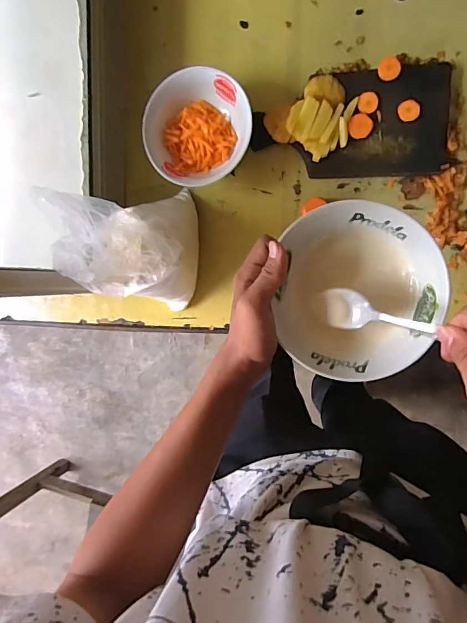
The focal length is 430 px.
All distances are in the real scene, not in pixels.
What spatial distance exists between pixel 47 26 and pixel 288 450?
67.6cm

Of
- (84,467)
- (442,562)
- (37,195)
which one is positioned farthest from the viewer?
(84,467)

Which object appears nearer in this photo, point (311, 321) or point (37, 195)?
point (311, 321)

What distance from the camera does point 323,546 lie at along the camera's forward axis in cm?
31.8

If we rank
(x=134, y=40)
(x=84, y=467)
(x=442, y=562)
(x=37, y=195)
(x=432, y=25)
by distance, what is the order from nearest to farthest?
(x=442, y=562), (x=37, y=195), (x=432, y=25), (x=134, y=40), (x=84, y=467)

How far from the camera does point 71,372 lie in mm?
1697

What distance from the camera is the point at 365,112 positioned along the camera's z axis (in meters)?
0.596

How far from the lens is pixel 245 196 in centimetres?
65.2

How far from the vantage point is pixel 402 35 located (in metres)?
0.596

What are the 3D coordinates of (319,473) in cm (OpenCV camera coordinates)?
(9.6, 18.0, 47.9)

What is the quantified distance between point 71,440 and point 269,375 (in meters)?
1.163

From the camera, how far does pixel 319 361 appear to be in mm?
404

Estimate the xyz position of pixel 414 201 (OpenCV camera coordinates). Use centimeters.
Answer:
(25.0, -15.3, 59.8)

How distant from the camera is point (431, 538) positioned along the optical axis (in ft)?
1.159

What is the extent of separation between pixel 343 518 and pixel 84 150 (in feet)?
1.849

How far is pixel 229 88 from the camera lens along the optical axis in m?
0.598

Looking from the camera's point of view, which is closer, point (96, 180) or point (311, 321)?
point (311, 321)

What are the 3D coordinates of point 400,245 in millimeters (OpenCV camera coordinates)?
(155, -61, 398)

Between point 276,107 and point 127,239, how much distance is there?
286mm

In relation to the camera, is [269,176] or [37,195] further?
[269,176]

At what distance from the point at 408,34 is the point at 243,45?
23.1cm

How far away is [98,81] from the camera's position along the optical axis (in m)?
0.622

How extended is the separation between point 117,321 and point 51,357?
1.107 m
